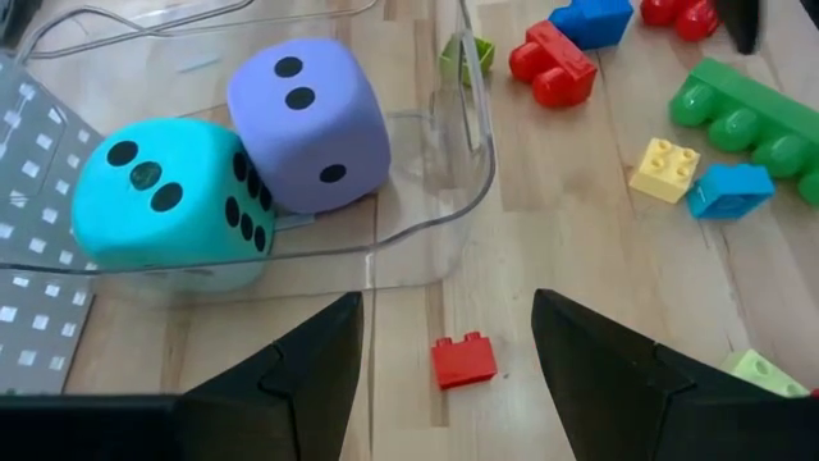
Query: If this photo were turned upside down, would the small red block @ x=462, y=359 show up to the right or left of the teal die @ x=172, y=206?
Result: Left.
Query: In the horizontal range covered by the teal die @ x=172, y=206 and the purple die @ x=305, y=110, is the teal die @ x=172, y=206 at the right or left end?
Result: Left.
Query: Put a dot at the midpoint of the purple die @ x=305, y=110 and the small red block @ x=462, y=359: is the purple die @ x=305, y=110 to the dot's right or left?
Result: Left.
